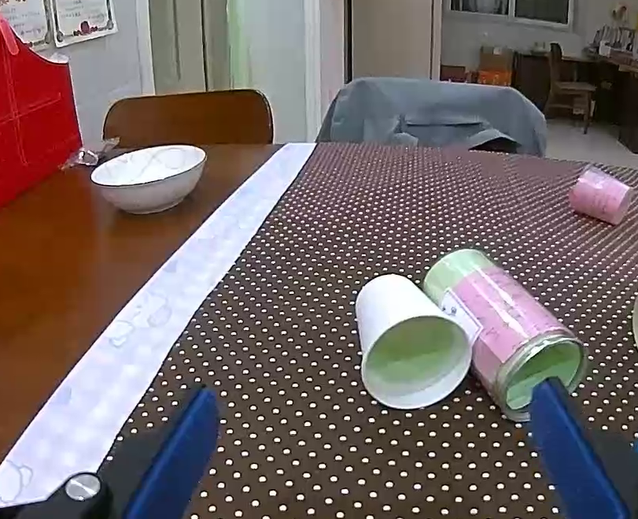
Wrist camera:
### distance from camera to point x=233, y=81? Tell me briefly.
228.9 cm, roughly.

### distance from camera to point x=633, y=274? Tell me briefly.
43.8 cm, roughly.

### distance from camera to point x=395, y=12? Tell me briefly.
345.5 cm, roughly.

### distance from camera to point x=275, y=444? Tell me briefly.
29.0 cm, roughly.

